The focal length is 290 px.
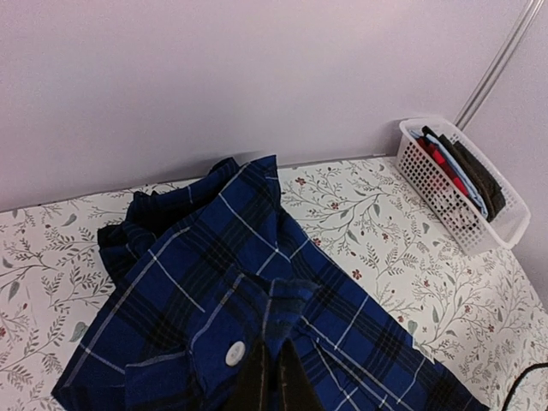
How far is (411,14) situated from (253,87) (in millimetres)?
292

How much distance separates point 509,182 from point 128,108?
2.853 feet

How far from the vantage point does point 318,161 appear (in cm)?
59.8

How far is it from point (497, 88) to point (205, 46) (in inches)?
29.31

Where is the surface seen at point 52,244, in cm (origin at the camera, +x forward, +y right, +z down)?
(32.8, -30.7, 6.0)

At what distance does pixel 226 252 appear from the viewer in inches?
13.51

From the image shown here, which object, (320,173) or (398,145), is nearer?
(320,173)

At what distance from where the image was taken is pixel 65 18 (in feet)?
0.690

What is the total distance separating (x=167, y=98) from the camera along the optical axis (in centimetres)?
34.9

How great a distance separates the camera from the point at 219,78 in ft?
1.176

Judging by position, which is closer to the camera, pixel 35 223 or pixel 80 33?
pixel 80 33

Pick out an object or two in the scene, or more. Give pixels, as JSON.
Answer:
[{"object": "cloth", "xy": [214, 282]}]

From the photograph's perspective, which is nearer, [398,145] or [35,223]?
[35,223]

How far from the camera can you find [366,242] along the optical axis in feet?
1.539

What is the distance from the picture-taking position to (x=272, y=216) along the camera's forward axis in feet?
1.291

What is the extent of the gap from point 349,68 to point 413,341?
1.417 feet

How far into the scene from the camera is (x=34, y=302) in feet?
0.892

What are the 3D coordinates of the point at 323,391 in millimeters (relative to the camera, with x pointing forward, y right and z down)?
(294, 62, 227)
